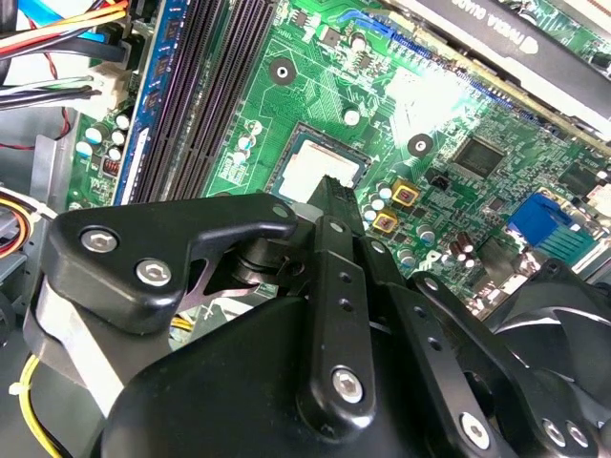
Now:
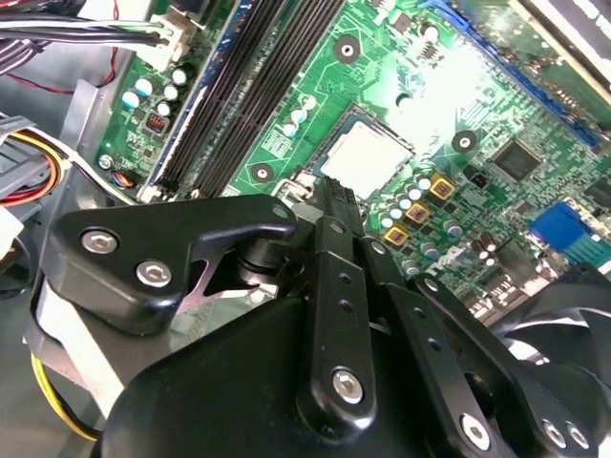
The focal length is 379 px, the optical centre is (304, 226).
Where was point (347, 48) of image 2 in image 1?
[282, 69]
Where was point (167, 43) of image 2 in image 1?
[100, 93]
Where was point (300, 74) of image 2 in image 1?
[241, 102]
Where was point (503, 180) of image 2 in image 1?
[469, 179]
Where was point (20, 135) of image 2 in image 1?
out of view
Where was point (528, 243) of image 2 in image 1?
[510, 239]
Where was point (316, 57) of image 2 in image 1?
[253, 83]
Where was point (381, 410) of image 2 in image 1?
on the gripper
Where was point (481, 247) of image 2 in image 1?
[458, 249]
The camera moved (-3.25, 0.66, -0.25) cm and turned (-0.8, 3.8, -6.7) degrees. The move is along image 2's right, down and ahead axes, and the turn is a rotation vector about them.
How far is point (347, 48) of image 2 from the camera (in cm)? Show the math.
Same point in image 1: (282, 69)
Lens distortion: small
With the camera's turn undone = (282, 69) rotated by (0.8, -3.8, 6.7) degrees = (276, 59)
Disparity in x = 276 − 347 = -71 px
Pixels from centre = 276 − 304 = -28 px
Depth = (focal length × move right − pixels from centre × move ahead) / disparity = (379 × (-3.25) − (-28) × (-0.25)) / (-71) = (-1231.75 − 7) / (-71) = -1238.75 / (-71) = 17.4 cm
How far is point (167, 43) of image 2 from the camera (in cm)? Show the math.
Same point in image 1: (100, 93)
Lens distortion: small
With the camera's turn undone = (100, 93) rotated by (0.8, -3.8, 6.7) degrees = (83, 56)
Disparity in x = 83 − 167 = -84 px
Pixels from centre = 83 − 304 = -221 px
Depth = (focal length × move right − pixels from centre × move ahead) / disparity = (379 × (-3.25) − (-221) × (-0.25)) / (-84) = (-1231.75 − 55.25) / (-84) = -1287 / (-84) = 15.3 cm
